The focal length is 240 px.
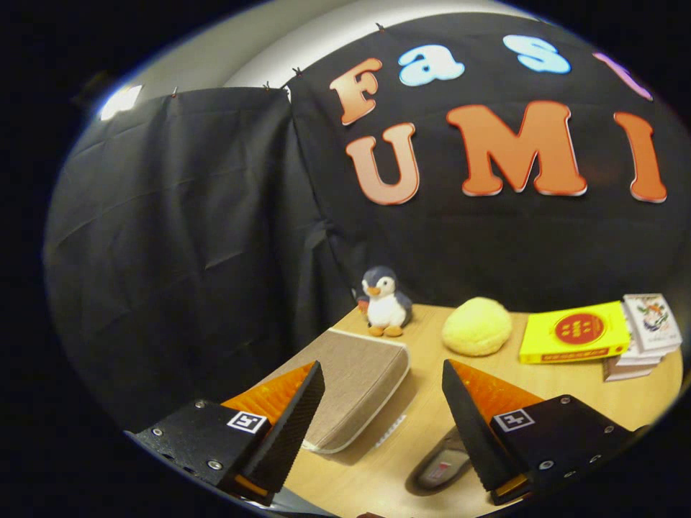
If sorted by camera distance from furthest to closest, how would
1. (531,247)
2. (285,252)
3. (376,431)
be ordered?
(285,252) → (531,247) → (376,431)

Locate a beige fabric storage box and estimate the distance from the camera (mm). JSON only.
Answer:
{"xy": [353, 378], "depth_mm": 334}

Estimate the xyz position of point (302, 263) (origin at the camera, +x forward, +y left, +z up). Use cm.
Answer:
(110.7, 20.4, -2.4)

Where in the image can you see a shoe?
(440,467)

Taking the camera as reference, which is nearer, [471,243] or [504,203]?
[504,203]

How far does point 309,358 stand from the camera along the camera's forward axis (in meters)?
0.42

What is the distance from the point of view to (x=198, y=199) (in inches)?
31.53

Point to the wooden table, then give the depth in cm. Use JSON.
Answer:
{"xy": [566, 385], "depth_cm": 25.4}

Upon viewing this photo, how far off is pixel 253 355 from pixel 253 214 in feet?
2.24

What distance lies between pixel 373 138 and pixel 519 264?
28.01 inches

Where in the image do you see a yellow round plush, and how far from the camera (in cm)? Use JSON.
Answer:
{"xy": [476, 327], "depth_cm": 45.2}

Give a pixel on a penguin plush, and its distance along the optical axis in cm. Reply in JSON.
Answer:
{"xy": [384, 302], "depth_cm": 66.6}

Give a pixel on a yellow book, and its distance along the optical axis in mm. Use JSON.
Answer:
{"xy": [574, 332], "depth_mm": 318}

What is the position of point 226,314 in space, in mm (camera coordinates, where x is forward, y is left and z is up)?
(843, 487, -241)

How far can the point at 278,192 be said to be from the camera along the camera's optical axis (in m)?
1.05

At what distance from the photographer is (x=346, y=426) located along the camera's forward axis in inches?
9.95

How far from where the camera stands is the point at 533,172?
44.2 cm

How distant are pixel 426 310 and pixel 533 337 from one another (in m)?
0.38

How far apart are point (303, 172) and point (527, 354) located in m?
1.19

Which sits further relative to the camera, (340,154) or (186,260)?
(340,154)

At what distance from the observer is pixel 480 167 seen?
552 millimetres

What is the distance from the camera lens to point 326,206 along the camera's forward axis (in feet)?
3.65

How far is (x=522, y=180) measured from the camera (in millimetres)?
477
